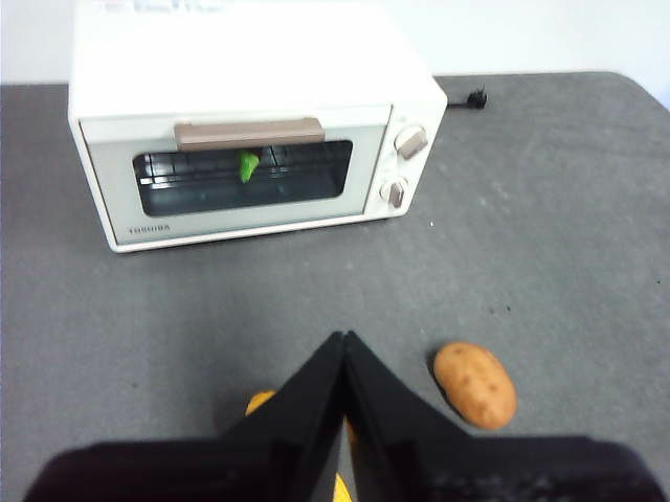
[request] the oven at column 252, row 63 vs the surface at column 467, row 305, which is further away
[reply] surface at column 467, row 305
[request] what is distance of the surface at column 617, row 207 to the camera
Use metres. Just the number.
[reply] 0.768
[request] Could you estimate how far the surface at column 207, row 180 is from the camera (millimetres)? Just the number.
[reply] 514
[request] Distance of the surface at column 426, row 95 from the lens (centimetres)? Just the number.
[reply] 49.3
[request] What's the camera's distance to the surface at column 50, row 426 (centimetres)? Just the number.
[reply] 42.9
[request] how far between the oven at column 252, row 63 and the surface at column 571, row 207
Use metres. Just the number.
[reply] 0.537
